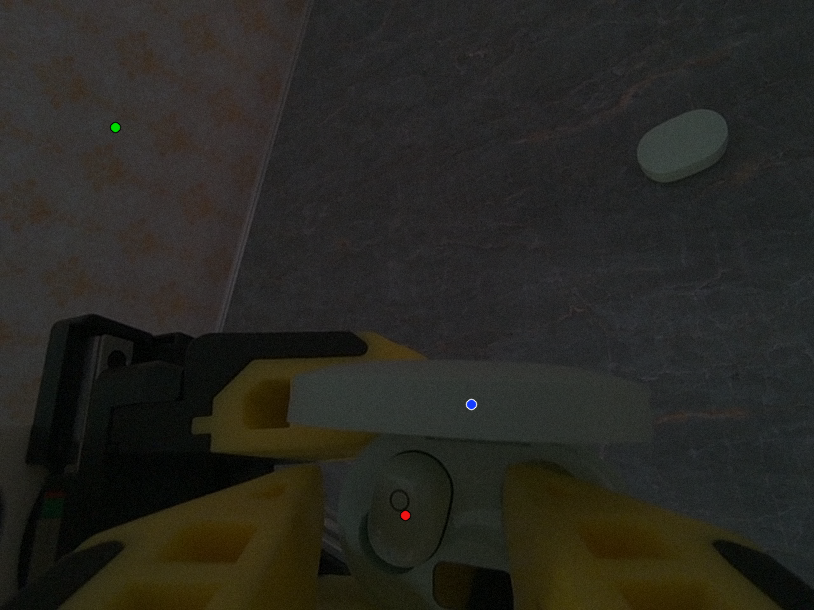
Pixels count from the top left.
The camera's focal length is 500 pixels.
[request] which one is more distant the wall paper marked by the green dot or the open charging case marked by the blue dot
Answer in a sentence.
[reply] Given the wall paper marked by the green dot and the open charging case marked by the blue dot, the farther one from the lens is the wall paper.
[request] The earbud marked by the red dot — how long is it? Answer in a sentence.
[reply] At full length, the earbud marked by the red dot measures close to 0.02 meters.
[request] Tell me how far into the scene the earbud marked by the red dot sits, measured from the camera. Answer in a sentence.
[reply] The camera is separated from the earbud marked by the red dot by 0.09 meters.
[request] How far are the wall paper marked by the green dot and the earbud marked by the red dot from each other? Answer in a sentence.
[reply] The straight-line distance between the wall paper marked by the green dot and the earbud marked by the red dot is 0.66 meters.
